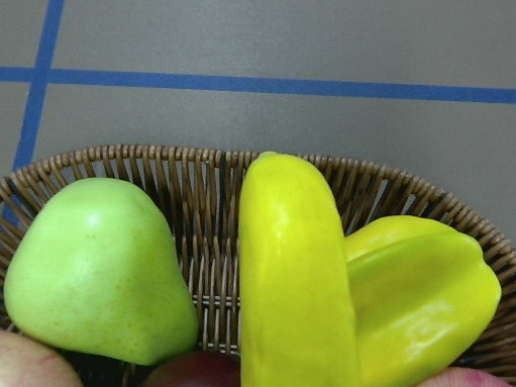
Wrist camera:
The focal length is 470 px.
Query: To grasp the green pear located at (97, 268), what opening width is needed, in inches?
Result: My estimate is 2.7 inches.
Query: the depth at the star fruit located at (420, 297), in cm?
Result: Around 17.2 centimetres.
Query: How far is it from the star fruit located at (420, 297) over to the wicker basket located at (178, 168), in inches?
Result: Best guess: 5.0 inches.
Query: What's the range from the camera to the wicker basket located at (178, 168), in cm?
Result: Depth: 23.2 centimetres.
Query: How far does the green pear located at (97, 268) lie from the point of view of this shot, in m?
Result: 0.176 metres, roughly.
